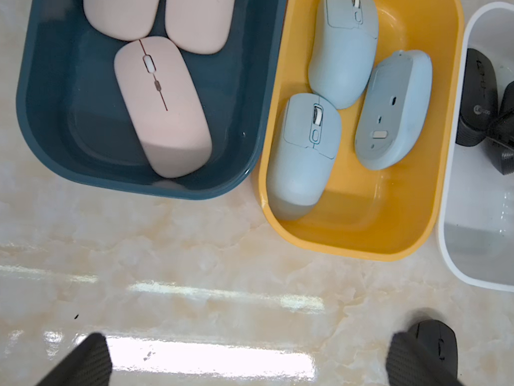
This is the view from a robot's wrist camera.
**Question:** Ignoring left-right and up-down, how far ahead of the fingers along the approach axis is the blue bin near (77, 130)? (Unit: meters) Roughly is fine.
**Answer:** around 0.19 m

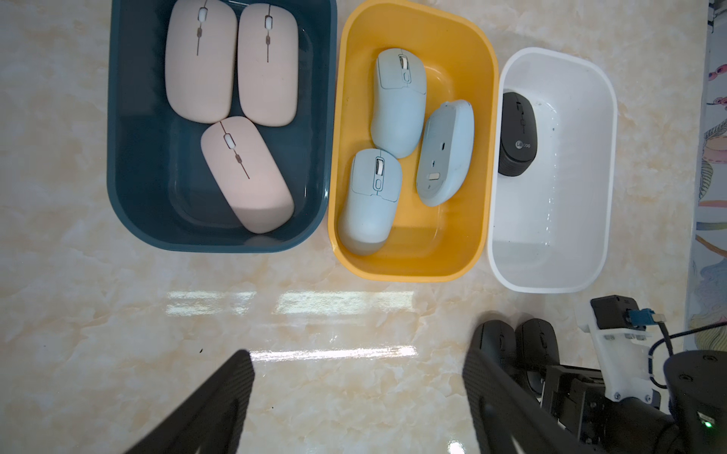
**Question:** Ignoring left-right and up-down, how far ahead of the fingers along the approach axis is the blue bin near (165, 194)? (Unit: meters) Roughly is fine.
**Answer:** around 0.17 m

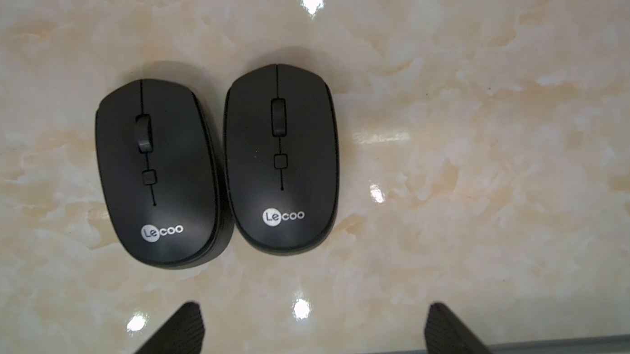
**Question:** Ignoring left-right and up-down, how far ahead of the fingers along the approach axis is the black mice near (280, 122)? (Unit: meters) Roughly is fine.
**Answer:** around 0.07 m

